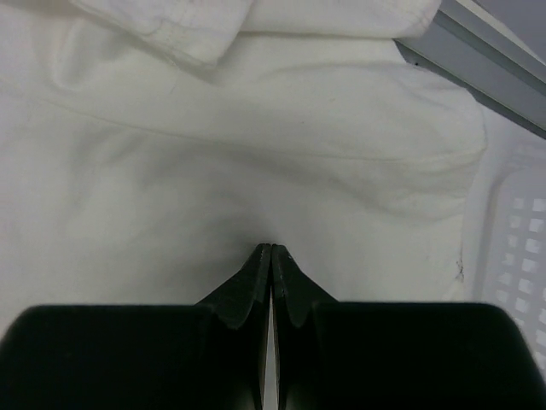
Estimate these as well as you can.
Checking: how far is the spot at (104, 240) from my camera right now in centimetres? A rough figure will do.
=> 12 centimetres
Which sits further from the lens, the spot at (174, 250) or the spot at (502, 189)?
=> The spot at (502, 189)
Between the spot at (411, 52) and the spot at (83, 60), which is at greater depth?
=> The spot at (411, 52)
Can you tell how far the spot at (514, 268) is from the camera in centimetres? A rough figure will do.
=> 18 centimetres
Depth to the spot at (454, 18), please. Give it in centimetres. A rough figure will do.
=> 18 centimetres
